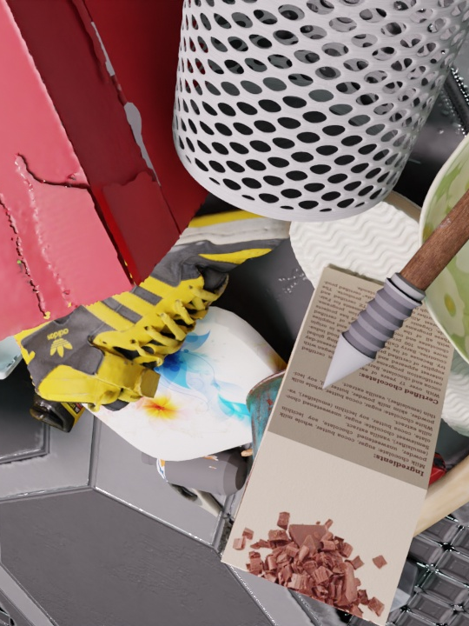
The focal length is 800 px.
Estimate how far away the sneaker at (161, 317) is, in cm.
59.2
